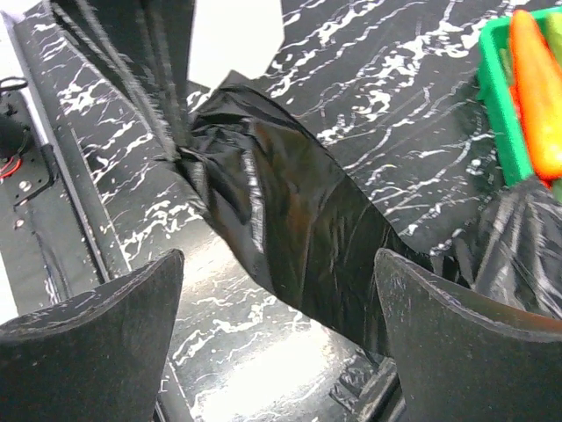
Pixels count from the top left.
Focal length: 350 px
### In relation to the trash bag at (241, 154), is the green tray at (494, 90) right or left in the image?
right

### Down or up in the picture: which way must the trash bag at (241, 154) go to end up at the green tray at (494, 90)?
up

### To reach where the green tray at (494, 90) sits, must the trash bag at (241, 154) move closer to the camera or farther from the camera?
farther

